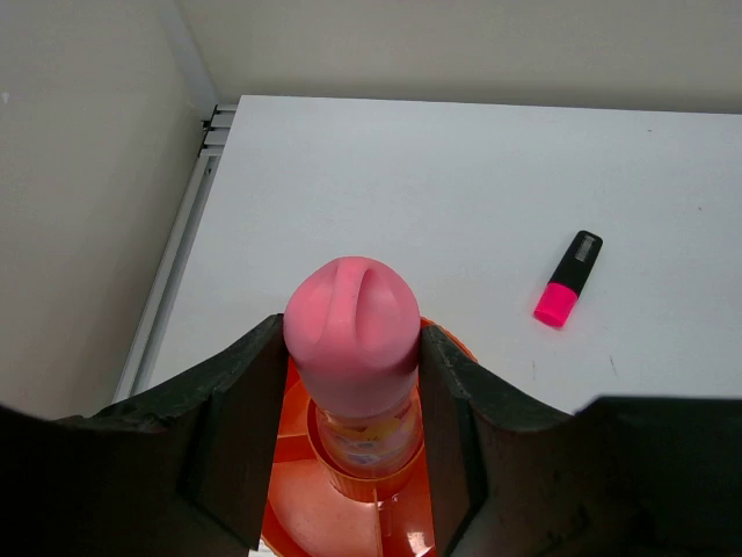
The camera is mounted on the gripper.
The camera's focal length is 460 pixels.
<question>Tell me whether the black cap located at 568,279 is left or right of the end effector.</question>
<answer>From what I can see, right.</answer>
<question>How far forward along the tool axis does the metal rail located at 173,267 sit relative to the gripper's fingertips?</question>
<answer>Still 20.4 cm.</answer>
<question>The pink-capped tube located at 351,319, the orange cup located at 304,512: which is nearer to the fingertips?</question>
<answer>That's the pink-capped tube.</answer>
